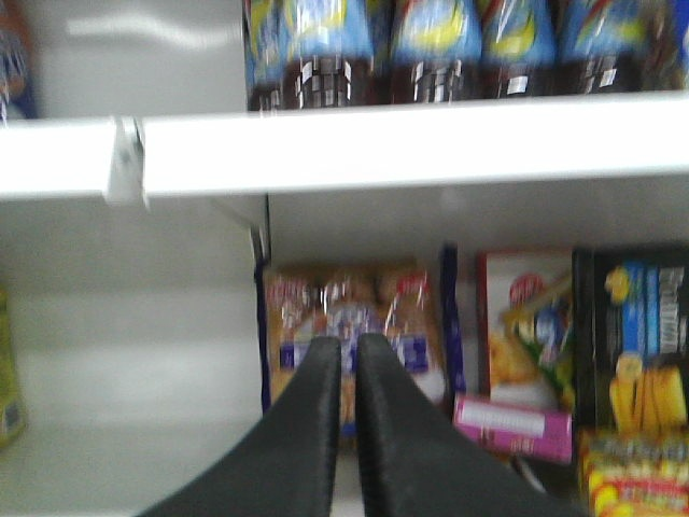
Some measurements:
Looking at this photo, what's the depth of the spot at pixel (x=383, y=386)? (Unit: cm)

9.2 cm

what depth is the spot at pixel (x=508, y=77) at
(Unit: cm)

33.6 cm

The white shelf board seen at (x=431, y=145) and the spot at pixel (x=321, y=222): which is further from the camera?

the spot at pixel (x=321, y=222)

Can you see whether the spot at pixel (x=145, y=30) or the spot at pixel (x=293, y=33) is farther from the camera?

the spot at pixel (x=145, y=30)

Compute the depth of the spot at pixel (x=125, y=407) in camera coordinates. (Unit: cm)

60.6 cm

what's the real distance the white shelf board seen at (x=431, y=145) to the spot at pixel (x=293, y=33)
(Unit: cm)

17.6 cm

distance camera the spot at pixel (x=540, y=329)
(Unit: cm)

49.4 cm

